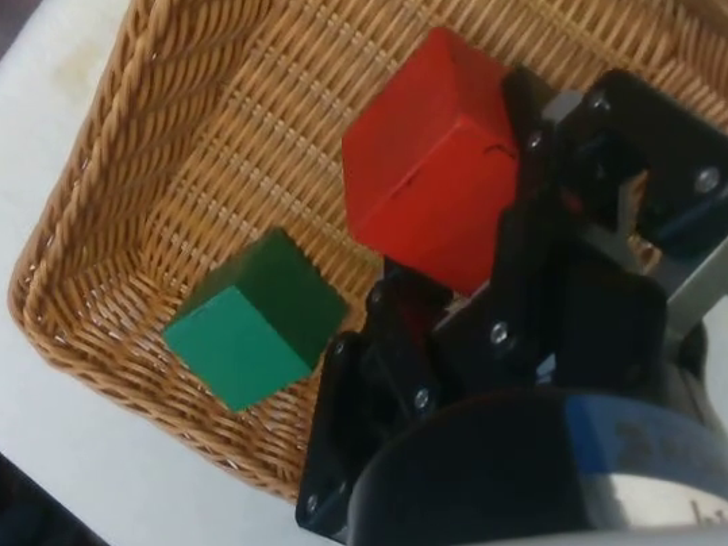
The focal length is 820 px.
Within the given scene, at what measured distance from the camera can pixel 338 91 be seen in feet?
1.052

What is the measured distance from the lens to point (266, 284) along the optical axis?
0.334 meters

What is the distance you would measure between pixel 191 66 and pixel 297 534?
0.304 meters

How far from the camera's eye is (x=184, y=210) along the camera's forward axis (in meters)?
0.372

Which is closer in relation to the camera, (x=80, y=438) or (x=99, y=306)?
(x=99, y=306)

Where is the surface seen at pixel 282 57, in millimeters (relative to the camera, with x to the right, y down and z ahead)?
(-32, -84, 322)

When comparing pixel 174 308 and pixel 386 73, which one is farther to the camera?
pixel 174 308

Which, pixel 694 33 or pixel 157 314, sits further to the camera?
pixel 157 314

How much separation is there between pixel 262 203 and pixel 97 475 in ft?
0.851

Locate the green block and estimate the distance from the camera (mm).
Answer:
[255, 319], 324 mm

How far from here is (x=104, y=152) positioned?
1.001 feet

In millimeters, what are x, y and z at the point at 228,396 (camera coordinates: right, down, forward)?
(-58, 53, 351)

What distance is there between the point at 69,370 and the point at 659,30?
0.918 feet

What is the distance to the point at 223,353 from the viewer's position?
0.338 meters

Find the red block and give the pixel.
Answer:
(430,156)

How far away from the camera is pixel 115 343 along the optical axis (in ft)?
1.255

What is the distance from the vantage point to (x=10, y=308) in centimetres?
36.0

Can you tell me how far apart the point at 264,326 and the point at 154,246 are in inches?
3.66

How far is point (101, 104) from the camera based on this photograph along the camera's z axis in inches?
11.56
